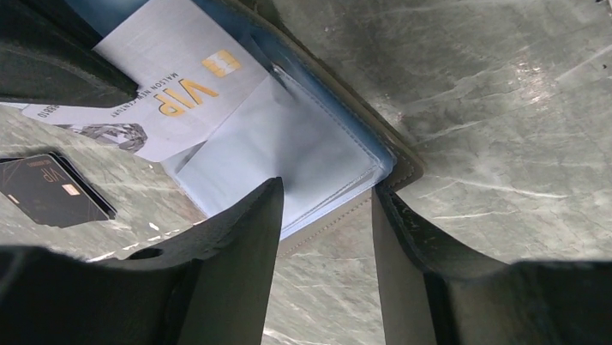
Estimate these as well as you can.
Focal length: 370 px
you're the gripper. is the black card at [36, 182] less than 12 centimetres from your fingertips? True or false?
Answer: false
